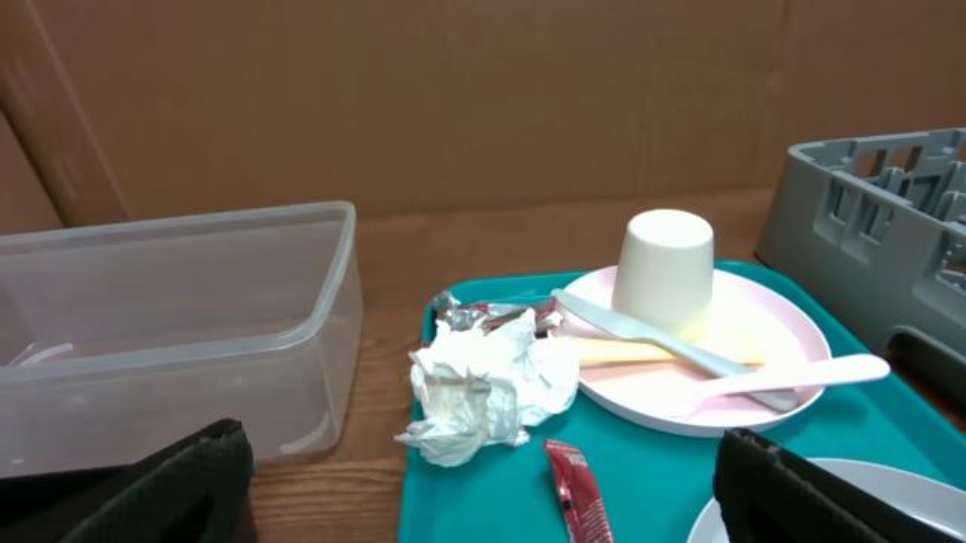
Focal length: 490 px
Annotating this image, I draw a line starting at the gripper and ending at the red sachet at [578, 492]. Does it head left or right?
right
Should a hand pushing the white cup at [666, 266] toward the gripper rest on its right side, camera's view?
yes
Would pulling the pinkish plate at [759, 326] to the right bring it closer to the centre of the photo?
no
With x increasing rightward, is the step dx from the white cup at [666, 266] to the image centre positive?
no
